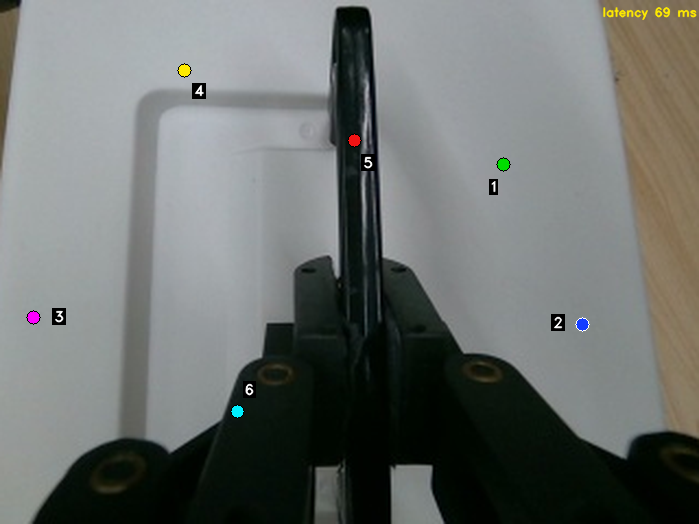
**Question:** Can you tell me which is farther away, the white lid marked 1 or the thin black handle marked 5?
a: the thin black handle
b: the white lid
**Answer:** b

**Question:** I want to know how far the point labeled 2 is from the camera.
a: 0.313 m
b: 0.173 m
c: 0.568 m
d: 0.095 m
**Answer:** b

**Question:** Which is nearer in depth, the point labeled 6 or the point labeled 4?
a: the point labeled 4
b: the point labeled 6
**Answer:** b

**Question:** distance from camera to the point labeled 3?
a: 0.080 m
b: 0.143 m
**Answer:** b

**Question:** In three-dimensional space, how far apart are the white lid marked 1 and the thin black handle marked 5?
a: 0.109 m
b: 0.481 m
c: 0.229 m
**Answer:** a

